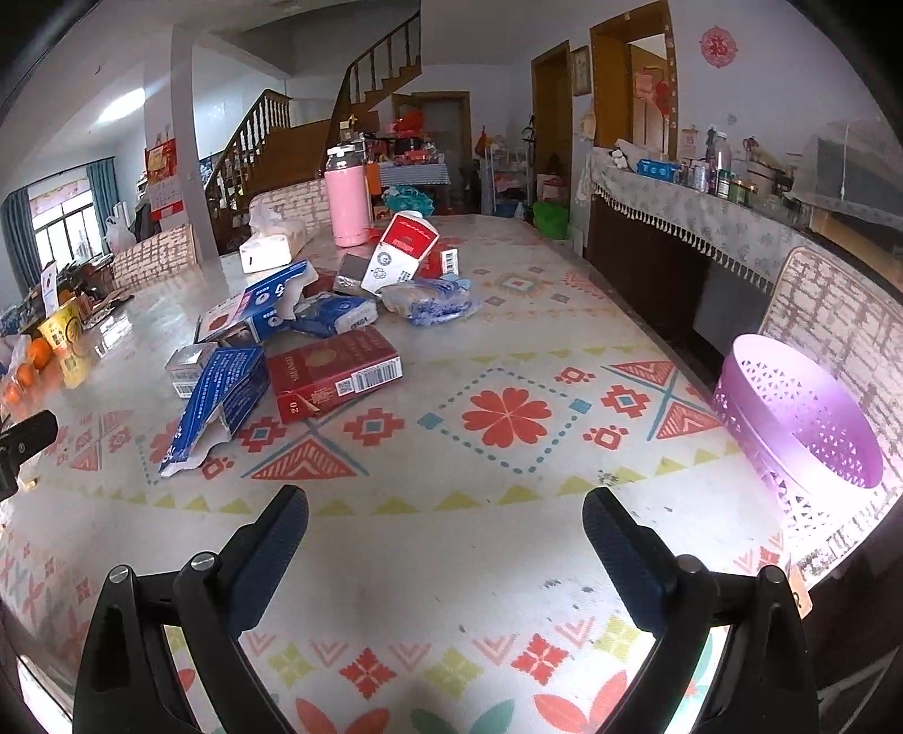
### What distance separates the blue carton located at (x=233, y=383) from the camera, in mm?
200 mm

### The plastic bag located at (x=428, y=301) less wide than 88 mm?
Yes

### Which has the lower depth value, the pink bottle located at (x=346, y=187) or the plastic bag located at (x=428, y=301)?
The plastic bag

